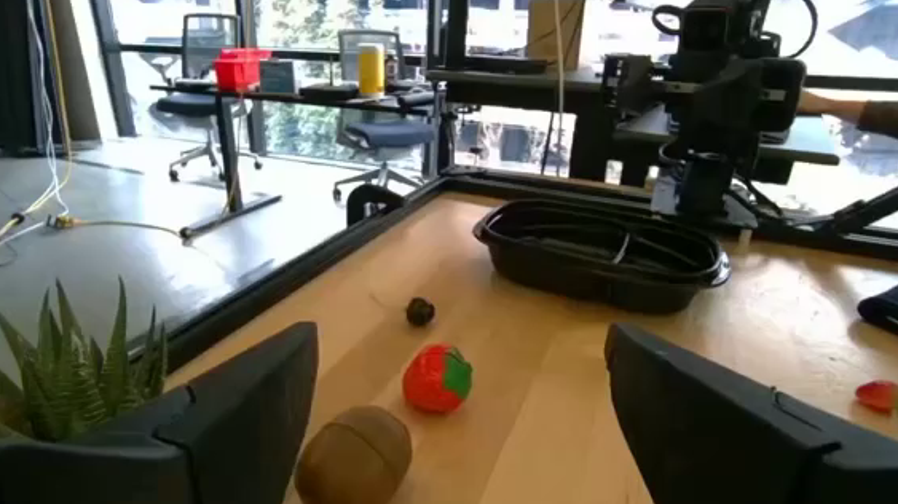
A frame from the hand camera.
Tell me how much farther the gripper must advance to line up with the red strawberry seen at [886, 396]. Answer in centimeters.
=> 21.3 centimeters
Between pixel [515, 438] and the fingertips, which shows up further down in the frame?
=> pixel [515, 438]
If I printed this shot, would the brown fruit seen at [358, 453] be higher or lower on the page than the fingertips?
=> lower
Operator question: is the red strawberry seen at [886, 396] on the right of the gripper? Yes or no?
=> yes
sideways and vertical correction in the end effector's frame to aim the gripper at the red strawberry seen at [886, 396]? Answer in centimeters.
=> 32.2 centimeters right and 16.2 centimeters down
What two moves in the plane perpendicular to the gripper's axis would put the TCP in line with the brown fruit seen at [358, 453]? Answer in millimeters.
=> 40 millimeters left and 124 millimeters down
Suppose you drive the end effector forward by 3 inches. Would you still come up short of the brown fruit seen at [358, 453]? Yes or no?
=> yes
